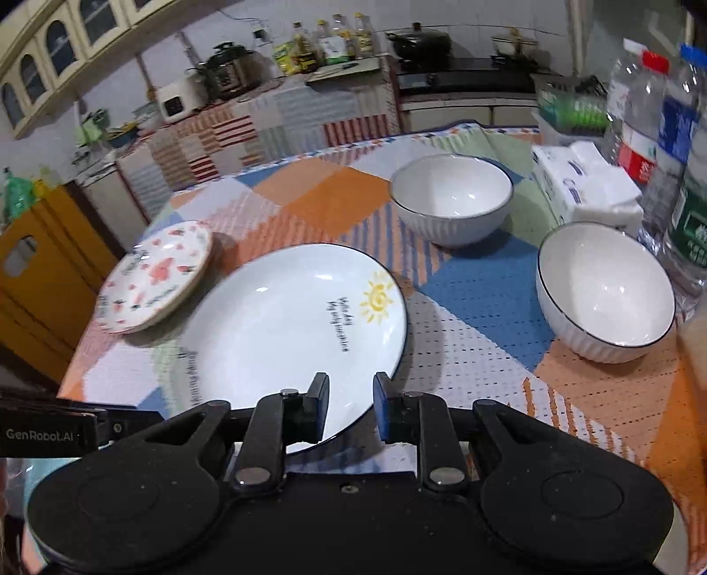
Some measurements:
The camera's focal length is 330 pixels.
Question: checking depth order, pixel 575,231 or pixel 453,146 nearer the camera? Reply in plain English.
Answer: Pixel 575,231 is nearer the lens.

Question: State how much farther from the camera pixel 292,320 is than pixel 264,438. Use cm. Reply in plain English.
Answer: My estimate is 21.2 centimeters.

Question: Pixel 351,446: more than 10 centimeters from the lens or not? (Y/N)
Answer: Y

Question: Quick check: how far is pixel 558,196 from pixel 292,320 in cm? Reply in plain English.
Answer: Just about 28.8 centimeters.

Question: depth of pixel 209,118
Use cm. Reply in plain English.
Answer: It's 109.0 centimeters away.

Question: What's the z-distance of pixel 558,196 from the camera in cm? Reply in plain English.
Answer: Looks like 27.0 centimeters.

